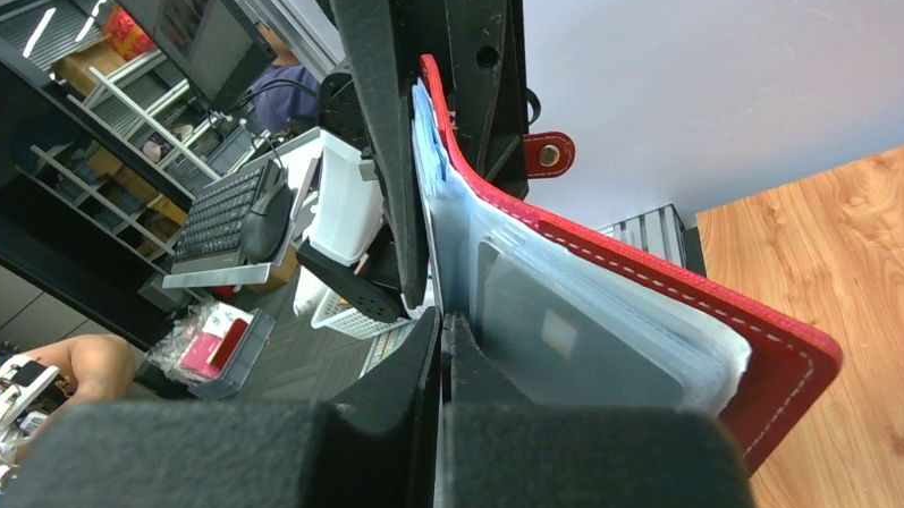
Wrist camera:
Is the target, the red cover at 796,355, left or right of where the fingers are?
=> right
